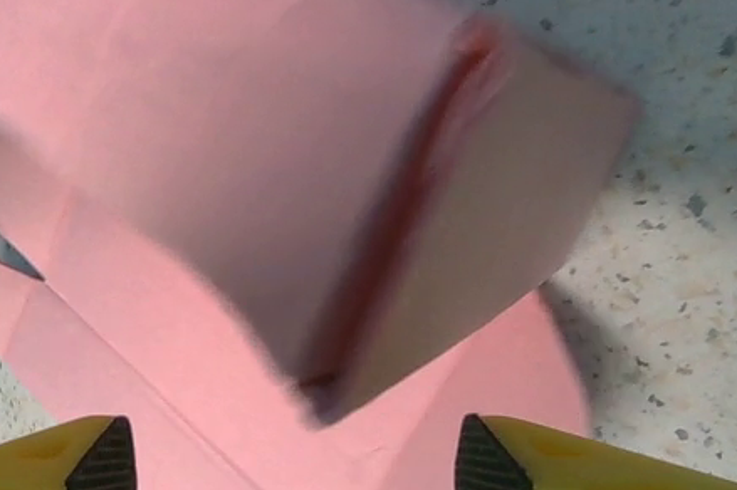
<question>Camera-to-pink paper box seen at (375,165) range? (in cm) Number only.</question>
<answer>6.5</answer>
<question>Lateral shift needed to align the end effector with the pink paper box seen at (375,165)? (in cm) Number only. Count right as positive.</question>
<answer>0.7</answer>
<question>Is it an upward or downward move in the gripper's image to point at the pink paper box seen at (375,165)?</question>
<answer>up</answer>
